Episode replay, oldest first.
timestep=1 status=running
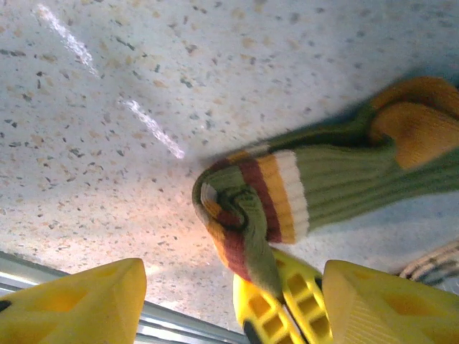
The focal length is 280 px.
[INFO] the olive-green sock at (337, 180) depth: 0.152 m
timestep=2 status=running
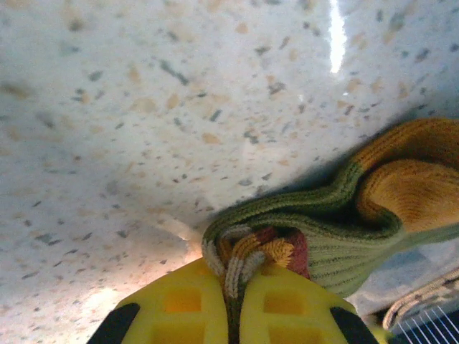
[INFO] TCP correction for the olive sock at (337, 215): 0.034 m to the right, then 0.019 m up
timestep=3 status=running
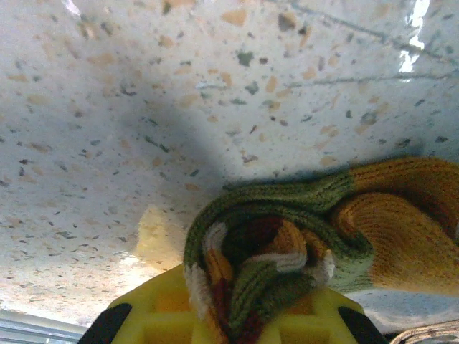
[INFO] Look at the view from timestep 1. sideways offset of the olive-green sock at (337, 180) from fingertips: 0.056 m to the right
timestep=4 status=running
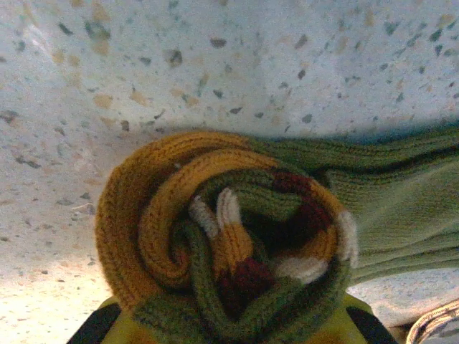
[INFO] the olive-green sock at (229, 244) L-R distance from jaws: 0.001 m to the left
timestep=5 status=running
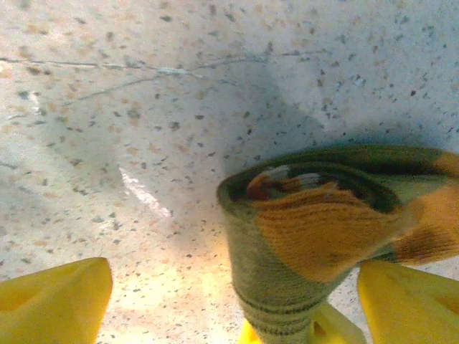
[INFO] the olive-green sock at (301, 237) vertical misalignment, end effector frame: 0.014 m up
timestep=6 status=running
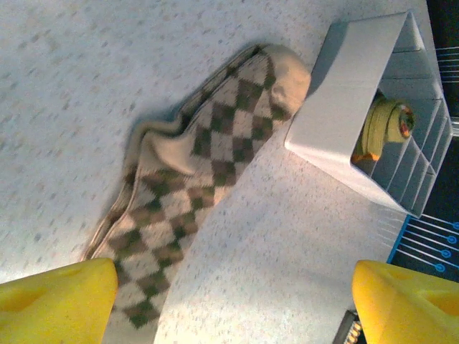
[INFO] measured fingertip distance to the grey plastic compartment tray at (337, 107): 0.229 m
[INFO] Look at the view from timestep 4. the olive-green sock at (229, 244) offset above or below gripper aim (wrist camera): 0.027 m up
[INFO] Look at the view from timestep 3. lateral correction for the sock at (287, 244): right
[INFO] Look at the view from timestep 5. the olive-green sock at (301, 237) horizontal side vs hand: right
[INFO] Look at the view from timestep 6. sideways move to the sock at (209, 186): 0.021 m to the left
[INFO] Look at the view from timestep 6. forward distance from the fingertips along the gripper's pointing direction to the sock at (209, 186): 0.141 m
